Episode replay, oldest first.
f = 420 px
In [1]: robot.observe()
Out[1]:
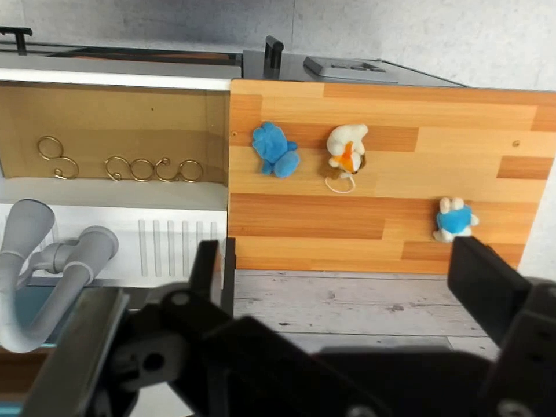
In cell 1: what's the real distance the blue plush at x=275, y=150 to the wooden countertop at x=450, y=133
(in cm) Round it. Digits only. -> 22
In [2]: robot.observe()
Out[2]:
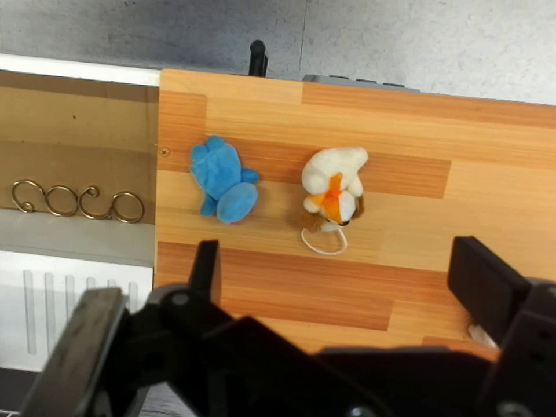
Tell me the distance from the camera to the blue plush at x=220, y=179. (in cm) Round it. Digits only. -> 32
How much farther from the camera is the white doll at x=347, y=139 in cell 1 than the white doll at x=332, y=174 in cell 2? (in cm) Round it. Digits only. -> 17
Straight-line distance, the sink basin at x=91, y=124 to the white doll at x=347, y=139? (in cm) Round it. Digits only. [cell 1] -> 35
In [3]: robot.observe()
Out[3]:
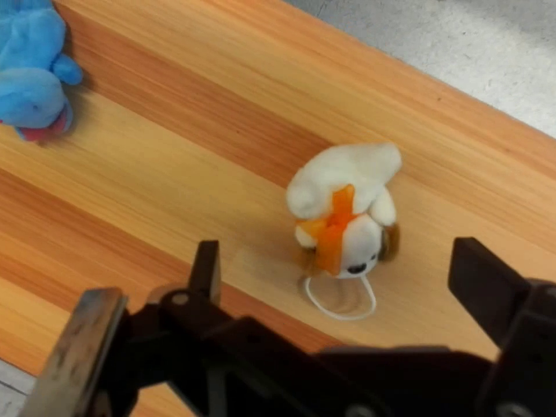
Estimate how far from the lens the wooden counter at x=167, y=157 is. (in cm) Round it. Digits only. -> 23
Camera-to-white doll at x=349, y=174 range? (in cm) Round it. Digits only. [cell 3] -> 21
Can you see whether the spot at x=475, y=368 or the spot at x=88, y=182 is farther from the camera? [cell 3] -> spot at x=88, y=182
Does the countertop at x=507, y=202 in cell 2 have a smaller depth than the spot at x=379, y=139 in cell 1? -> Yes
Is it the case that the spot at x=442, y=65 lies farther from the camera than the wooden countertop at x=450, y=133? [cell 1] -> Yes
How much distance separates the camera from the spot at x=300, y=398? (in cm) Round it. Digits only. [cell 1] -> 7
